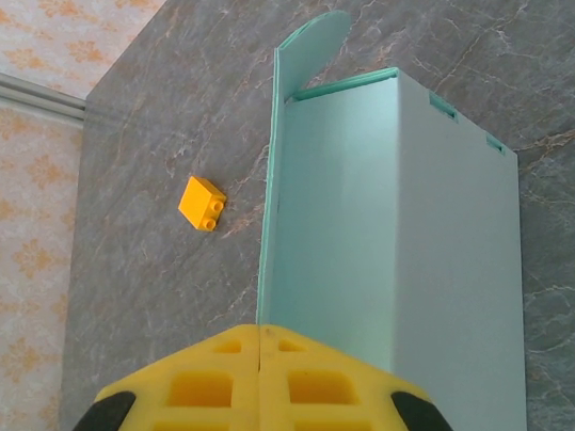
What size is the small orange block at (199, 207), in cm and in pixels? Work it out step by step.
True span ~ 3.7 cm
Edges: (193, 224), (210, 182)
Span in pixels = sqrt((210 - 193)**2 + (224 - 182)**2) = 45 px
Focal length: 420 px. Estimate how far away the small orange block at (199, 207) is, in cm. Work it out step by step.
Depth = focal length * true span / span in pixels = 420 * 3.7 / 45 = 34.5 cm
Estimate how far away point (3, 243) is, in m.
0.609
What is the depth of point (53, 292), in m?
0.634
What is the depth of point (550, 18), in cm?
17.9
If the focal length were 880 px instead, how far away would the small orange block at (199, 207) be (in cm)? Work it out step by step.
Depth = focal length * true span / span in pixels = 880 * 3.7 / 45 = 72.4 cm
